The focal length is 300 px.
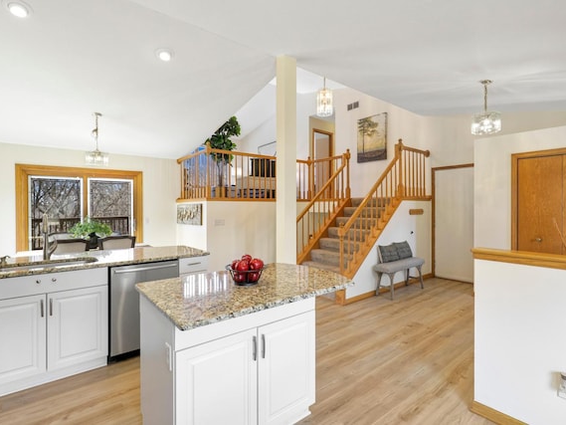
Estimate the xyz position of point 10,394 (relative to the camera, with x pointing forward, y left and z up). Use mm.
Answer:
(2293, 2100, -1402)

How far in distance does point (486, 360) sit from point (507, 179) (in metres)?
3.35

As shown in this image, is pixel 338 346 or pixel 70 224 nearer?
pixel 338 346

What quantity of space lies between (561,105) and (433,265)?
340cm

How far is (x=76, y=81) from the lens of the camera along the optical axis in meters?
3.42

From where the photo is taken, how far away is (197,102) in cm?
431

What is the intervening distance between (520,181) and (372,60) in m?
3.09

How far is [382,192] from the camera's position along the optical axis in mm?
6213

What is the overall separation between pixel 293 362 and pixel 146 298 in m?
0.96

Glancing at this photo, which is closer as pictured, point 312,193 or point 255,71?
point 255,71

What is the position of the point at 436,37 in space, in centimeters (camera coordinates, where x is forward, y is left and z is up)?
(240, -122, 139)

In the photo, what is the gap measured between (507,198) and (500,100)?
1.48 meters

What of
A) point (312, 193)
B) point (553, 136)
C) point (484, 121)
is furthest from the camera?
point (312, 193)

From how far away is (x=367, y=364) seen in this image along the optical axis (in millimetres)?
2778

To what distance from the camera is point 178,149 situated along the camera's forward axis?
585 centimetres

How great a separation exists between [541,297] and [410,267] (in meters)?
3.16

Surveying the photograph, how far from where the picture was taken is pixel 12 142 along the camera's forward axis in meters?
4.80

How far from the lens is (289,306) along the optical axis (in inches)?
71.3

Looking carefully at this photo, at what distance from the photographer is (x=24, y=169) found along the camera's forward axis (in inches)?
195

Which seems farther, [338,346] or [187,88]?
[187,88]

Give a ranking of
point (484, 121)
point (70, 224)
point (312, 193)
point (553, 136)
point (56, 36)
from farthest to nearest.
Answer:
point (312, 193), point (70, 224), point (553, 136), point (484, 121), point (56, 36)

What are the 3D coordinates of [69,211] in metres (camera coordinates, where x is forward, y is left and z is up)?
(5.39, 3.87, 0.02)

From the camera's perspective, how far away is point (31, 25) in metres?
2.65
